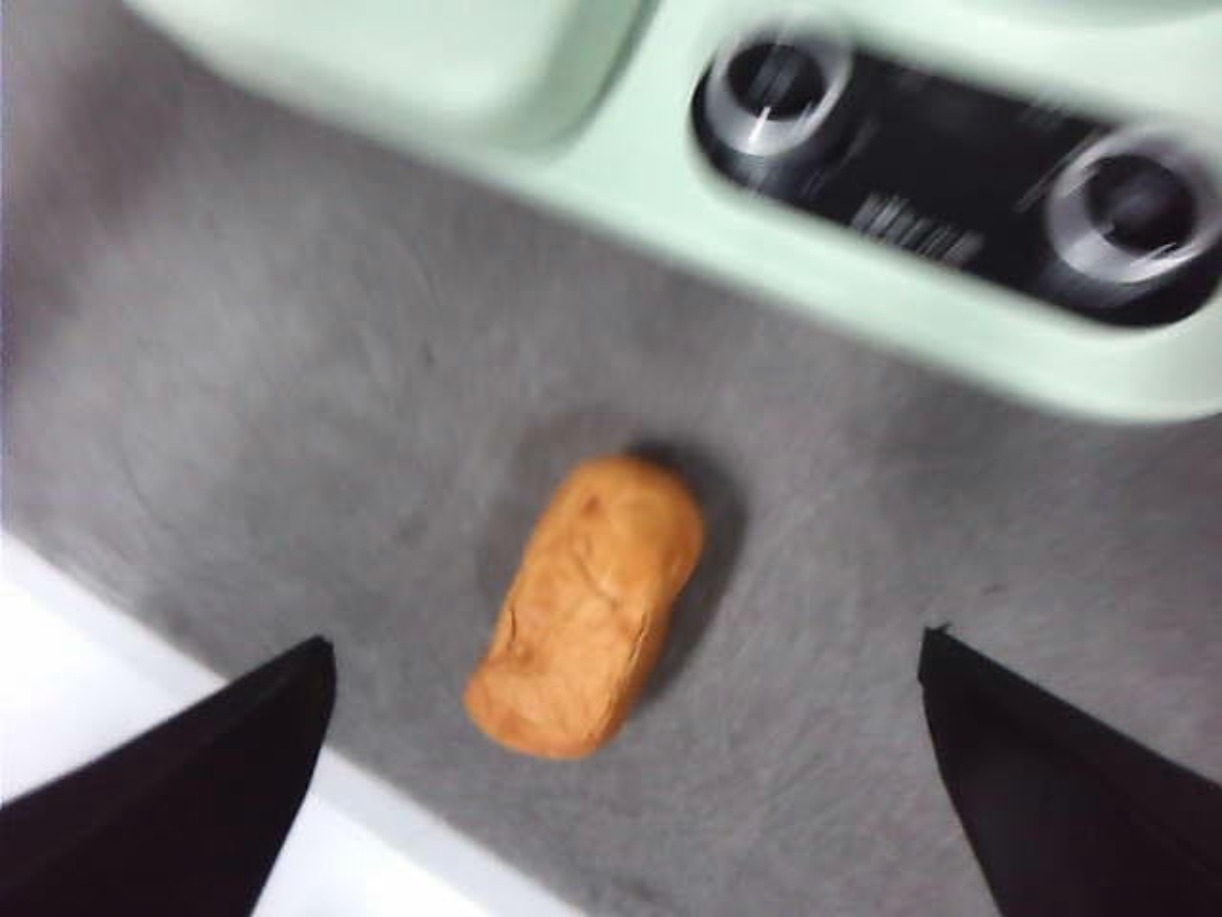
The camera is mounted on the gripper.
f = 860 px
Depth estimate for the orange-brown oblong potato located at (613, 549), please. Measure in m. The orange-brown oblong potato located at (613, 549) sits about 0.240m away.
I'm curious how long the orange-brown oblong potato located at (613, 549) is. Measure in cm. My estimate is 9.0cm.
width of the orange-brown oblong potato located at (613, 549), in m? 0.046m or so.
